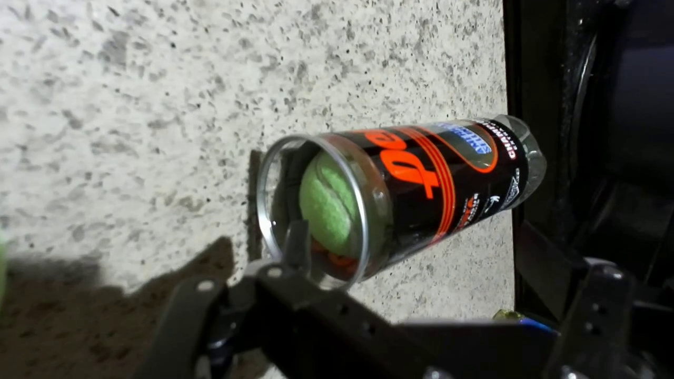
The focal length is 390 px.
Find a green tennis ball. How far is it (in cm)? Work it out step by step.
Pixel: (328, 206)
Opposite edges: (313, 157), (343, 255)
Size in pixels = √((343 − 313)² + (255 − 157)²) = 102 px
Real size ≈ 4.9 cm
Depth = focal length × real size ÷ size in pixels = 390 × 4.9 ÷ 102 = 18.7 cm
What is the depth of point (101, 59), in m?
0.144
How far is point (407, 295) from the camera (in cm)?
35.4
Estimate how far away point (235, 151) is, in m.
0.192
